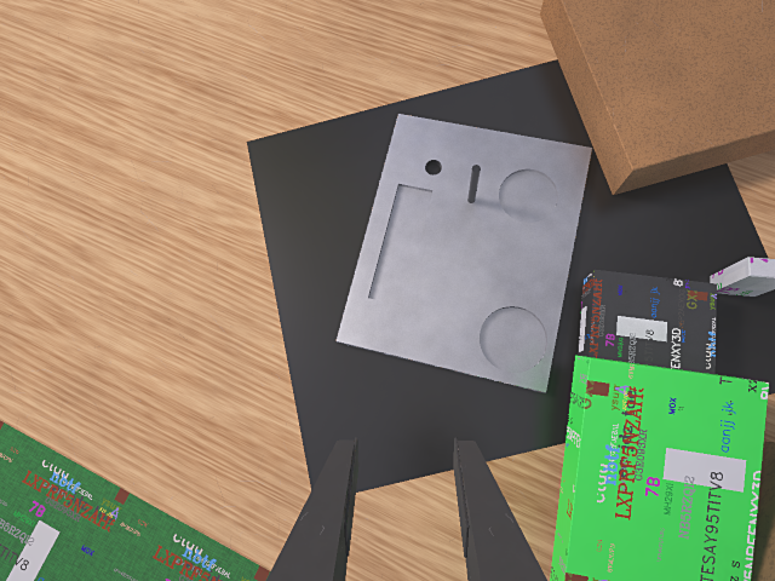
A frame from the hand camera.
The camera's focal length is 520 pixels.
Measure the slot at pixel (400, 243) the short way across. 3.1 cm.
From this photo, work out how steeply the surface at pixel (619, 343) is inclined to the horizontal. 0 degrees.
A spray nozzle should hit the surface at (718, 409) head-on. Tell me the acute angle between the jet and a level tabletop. 81 degrees.
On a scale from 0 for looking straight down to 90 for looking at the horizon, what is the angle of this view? 14 degrees.
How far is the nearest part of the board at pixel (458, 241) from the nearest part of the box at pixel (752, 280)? 11.0 cm.
